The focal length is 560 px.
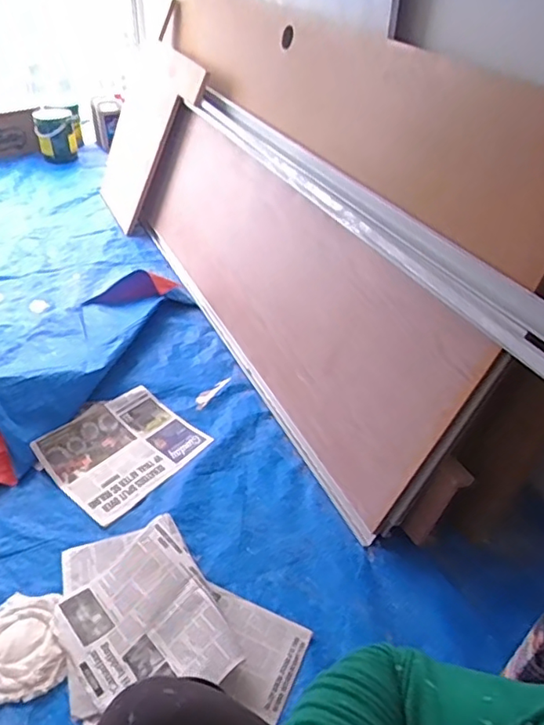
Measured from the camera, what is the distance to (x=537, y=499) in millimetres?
1130

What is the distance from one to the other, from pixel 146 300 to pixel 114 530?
75.2 centimetres

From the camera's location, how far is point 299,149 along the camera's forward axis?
56.09 inches

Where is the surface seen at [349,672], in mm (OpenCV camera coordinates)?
(51, 201, 363)

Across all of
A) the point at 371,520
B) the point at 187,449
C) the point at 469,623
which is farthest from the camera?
the point at 187,449

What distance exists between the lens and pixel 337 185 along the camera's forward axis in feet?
4.20

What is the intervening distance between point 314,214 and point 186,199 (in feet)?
2.42

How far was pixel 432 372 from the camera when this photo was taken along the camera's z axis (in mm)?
1024

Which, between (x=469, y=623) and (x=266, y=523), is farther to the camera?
(x=266, y=523)

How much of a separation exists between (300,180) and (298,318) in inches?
12.91

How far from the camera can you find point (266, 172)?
4.829ft

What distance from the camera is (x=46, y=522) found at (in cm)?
112.9

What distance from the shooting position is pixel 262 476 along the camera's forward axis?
1247 millimetres

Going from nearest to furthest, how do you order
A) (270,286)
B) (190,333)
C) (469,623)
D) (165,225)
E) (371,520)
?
(469,623) < (371,520) < (270,286) < (190,333) < (165,225)

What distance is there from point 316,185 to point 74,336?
2.580 feet

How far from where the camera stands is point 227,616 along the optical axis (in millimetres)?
987

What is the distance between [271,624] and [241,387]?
63.6 centimetres

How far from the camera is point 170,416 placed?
1370 mm

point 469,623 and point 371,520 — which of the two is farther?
point 371,520

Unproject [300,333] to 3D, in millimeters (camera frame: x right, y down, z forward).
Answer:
(69, -70, 1341)

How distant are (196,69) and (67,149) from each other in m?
1.09

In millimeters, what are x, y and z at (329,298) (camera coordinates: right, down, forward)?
(132, -146, 1278)

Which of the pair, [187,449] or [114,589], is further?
[187,449]
